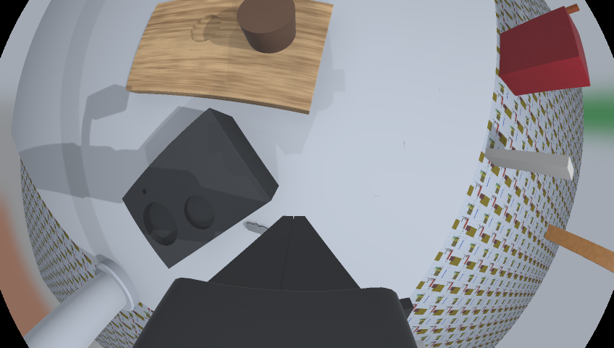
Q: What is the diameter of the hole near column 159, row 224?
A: 37 mm
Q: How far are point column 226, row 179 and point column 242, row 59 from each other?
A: 99 mm
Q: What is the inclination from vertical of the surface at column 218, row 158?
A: 90 degrees
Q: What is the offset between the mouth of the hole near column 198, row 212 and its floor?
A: 5 mm
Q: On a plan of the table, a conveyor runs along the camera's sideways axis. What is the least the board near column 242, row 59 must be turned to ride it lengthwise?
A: 12 degrees
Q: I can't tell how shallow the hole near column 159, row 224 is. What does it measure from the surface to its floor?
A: 9 mm
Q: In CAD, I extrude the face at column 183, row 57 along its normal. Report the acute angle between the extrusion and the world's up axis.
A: 0 degrees
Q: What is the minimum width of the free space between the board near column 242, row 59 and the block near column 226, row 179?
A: 14 mm
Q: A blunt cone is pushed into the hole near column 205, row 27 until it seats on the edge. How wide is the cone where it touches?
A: 31 mm
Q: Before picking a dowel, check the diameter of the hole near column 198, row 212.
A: 26 mm
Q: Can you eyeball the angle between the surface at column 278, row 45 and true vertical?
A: 0 degrees
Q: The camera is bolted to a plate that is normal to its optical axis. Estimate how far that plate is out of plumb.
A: 82 degrees
